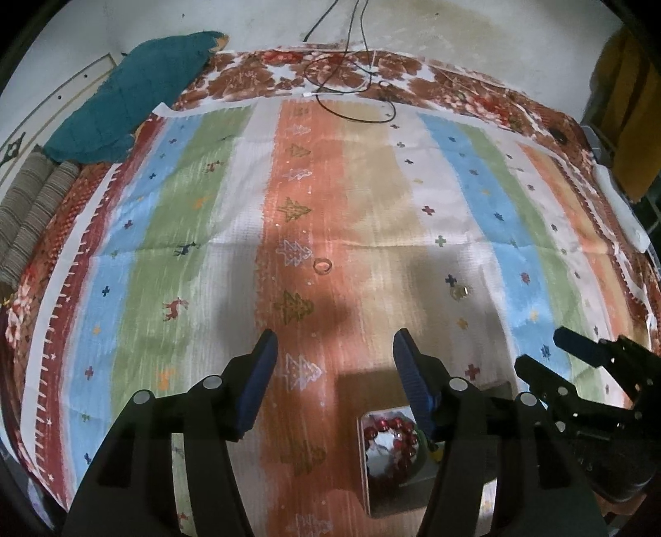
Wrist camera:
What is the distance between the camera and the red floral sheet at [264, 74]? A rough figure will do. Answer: 53 cm
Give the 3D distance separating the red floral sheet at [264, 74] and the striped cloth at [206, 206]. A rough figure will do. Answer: 51 cm
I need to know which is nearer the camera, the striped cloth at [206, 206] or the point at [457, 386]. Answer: The point at [457, 386]
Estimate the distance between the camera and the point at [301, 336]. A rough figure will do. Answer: 24 cm
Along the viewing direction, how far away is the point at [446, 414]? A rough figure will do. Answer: 7 cm
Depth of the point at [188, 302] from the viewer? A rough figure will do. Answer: 25 cm
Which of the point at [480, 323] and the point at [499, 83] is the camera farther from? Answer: The point at [499, 83]
